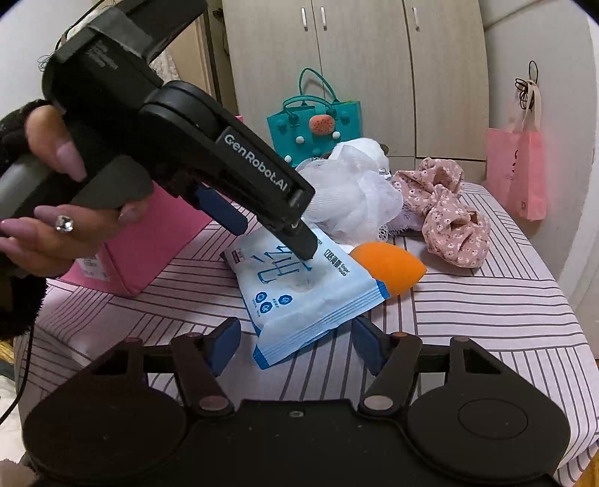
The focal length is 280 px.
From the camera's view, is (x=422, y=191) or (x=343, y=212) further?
(x=422, y=191)

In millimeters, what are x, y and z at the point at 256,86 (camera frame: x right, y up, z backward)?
(-150, 671, -925)

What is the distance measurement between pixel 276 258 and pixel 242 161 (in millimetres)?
95

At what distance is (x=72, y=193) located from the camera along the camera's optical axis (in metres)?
0.102

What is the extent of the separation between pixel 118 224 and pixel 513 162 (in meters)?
0.978

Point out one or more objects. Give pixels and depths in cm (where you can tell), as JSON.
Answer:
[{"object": "orange sponge", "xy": [389, 268], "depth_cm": 16.5}, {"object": "white mesh pouf", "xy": [347, 191]}, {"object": "pale blue wet wipes pack", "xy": [299, 288], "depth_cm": 16.3}, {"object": "pink box", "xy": [149, 244], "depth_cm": 23.1}, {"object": "striped cloth", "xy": [486, 318], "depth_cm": 15.4}, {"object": "floral cloth", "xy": [449, 217], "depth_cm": 18.9}]

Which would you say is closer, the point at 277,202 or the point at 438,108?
the point at 277,202

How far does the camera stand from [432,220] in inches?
7.57

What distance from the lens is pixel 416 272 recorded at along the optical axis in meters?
0.166

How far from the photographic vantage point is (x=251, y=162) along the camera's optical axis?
0.366 ft

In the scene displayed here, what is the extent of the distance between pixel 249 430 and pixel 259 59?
1147 mm

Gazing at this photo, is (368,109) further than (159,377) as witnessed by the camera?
Yes

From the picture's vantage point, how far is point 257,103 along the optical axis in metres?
0.966

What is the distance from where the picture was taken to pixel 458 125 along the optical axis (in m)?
0.888

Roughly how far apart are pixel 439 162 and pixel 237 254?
186mm

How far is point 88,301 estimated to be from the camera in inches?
8.55

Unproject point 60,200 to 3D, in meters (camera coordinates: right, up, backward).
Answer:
(-0.116, 0.029, -0.099)

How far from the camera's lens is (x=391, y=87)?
0.861m
